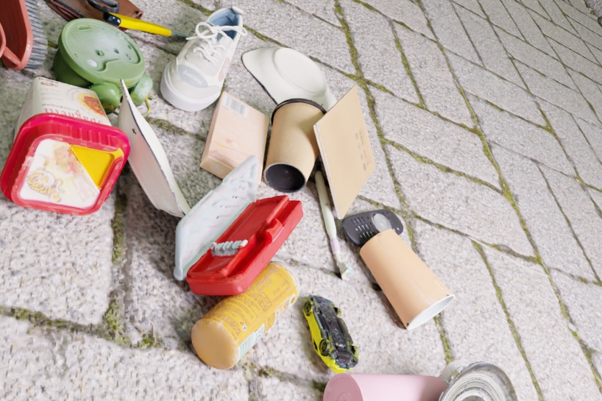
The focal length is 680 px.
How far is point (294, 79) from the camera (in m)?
1.15
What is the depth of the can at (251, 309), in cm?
74.2
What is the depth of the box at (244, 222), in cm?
79.7
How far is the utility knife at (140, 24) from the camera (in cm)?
100.0
